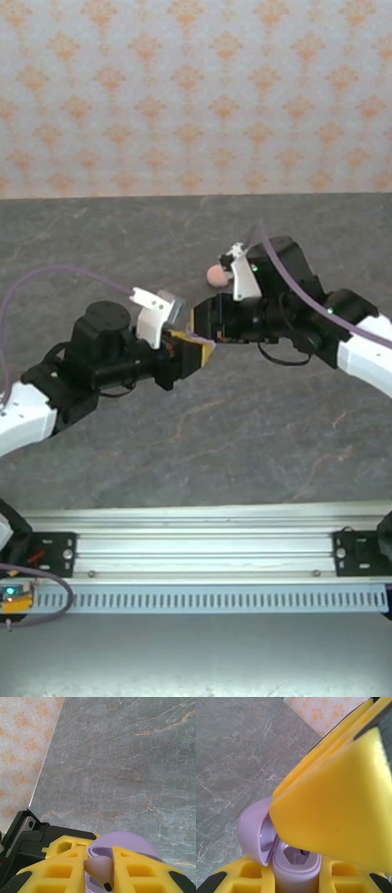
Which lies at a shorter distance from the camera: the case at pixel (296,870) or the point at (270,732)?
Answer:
the case at pixel (296,870)
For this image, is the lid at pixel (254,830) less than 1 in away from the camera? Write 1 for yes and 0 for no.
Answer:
0
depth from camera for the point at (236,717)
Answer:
18.2 in
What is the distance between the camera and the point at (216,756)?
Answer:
13.8 in
